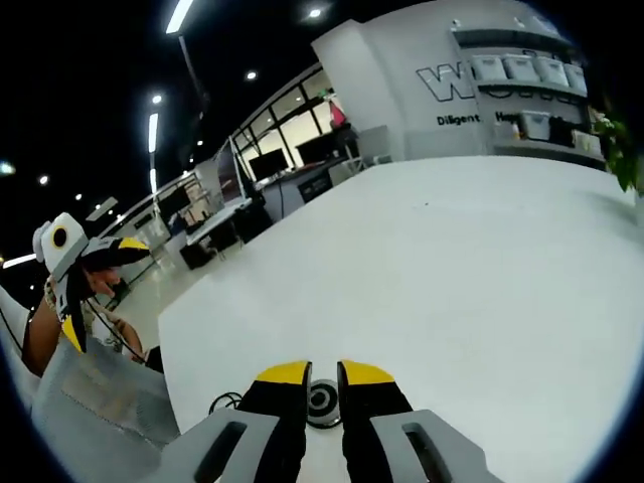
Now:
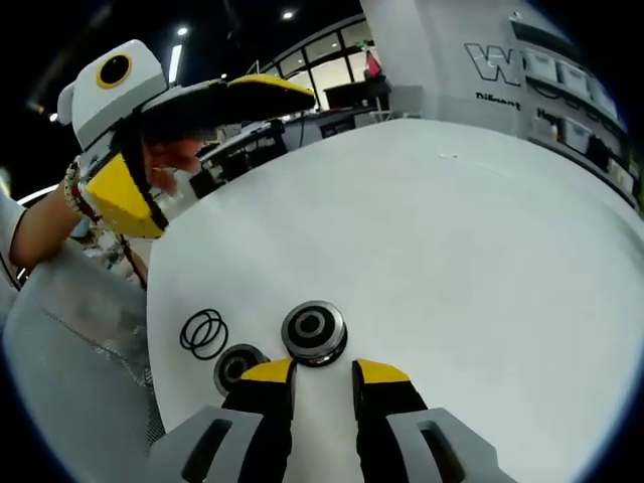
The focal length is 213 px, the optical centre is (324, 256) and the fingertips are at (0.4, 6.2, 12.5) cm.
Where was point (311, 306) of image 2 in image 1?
[318, 384]
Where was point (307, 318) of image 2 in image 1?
[316, 394]
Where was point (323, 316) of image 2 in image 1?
[328, 392]
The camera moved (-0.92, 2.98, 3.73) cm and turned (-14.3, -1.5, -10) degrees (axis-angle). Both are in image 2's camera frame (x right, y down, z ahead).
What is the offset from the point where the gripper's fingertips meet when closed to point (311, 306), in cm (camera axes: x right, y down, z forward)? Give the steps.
Match in image 1: (318, 384)
Lens distortion: too large to triangulate
Depth ≈ 13.9 cm
Right of the camera = (x − centre x) × depth / focal length = (311 − 324) × 13.9 / 213 = -0.8 cm
Down from the camera = (y − centre y) × depth / focal length = (306 − 256) × 13.9 / 213 = 3.3 cm
Offset = (right, down, depth) − fingertips = (-0.8, 3.3, 13.9) − (0.4, 6.2, 12.5) = (-1.2, -2.9, 1.4) cm
Between the fingers? no
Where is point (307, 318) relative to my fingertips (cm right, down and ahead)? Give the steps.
Match in image 1: (316, 394)
Lens distortion: too large to triangulate
Depth ≈ 13.2 cm
Right of the camera ≈ -1.1 cm
Down from the camera ≈ 4.0 cm
Offset = (right, down, depth) − fingertips = (-1.1, 4.0, 13.2) − (0.4, 6.2, 12.5) = (-1.5, -2.2, 0.7) cm
Between the fingers? no
